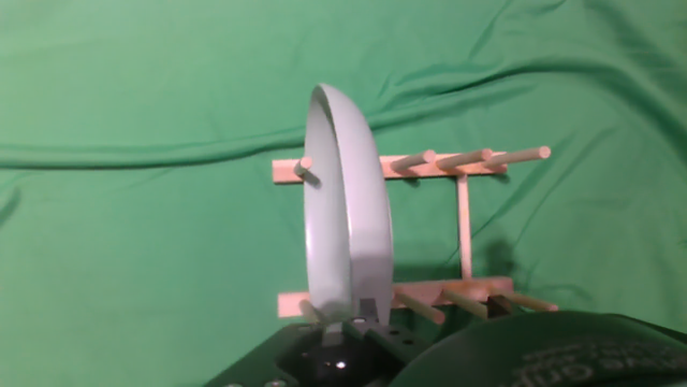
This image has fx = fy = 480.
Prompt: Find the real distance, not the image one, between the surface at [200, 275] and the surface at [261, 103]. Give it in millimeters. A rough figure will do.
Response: 154 mm

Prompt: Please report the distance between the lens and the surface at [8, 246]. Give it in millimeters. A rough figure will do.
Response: 378 mm

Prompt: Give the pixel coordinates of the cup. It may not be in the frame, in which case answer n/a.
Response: n/a

